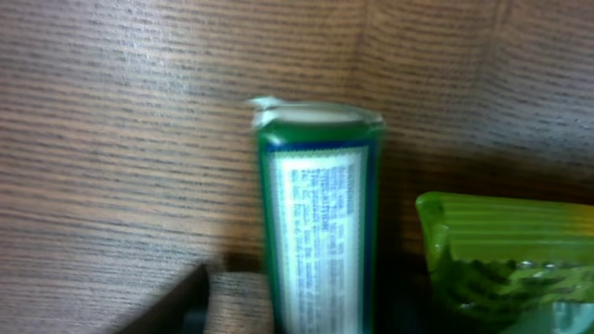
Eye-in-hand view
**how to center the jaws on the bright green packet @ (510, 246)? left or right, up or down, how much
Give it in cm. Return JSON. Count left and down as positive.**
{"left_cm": -5.7, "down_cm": -2.0}

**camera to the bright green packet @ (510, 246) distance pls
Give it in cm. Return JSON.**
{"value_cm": 7.8}

